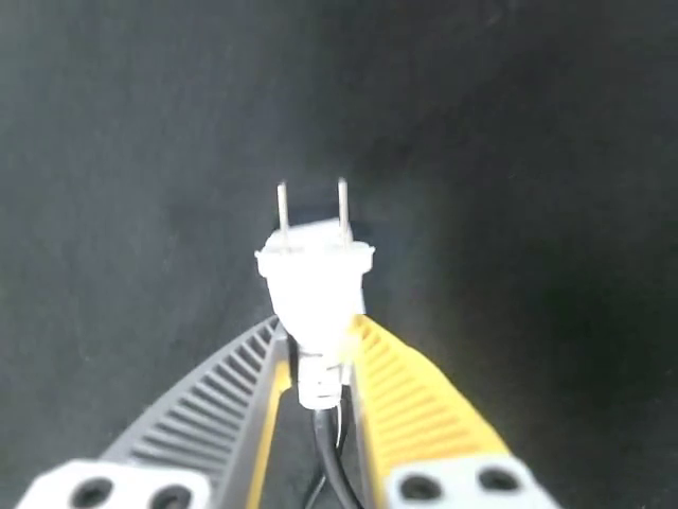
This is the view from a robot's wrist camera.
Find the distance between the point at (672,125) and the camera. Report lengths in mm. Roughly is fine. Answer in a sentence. The distance between the camera and the point at (672,125) comes out to 161 mm.
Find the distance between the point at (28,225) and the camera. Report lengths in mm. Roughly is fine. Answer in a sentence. The distance between the camera and the point at (28,225) comes out to 184 mm.
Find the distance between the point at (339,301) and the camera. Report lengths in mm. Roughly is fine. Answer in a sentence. The distance between the camera and the point at (339,301) comes out to 123 mm.
